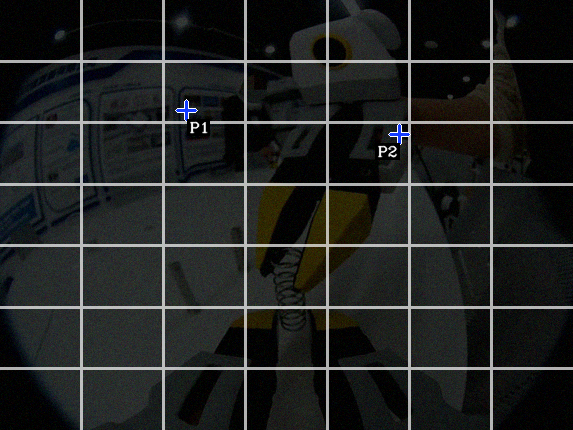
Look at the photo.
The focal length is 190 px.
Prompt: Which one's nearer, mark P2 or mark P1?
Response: mark P2

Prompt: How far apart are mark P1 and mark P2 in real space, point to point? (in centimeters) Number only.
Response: 248.0

